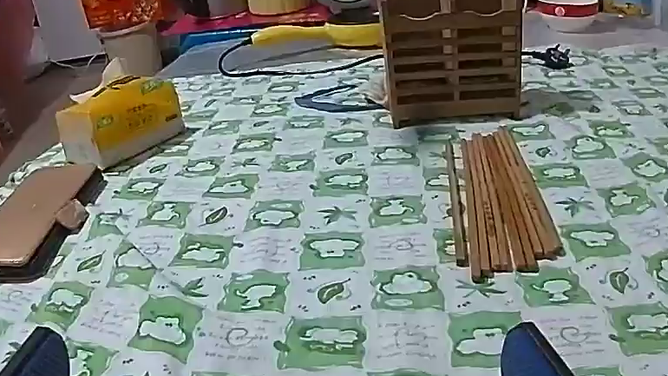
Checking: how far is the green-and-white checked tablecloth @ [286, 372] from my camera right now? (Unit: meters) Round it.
0.27 m
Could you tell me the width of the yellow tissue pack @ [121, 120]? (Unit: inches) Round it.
3 in
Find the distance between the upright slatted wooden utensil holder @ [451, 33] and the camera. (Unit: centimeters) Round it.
50 cm
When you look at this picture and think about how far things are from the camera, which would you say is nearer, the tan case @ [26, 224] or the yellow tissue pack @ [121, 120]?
the tan case
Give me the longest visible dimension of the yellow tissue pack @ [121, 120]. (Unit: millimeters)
141 mm
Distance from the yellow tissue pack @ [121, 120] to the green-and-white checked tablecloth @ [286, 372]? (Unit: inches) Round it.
14 in
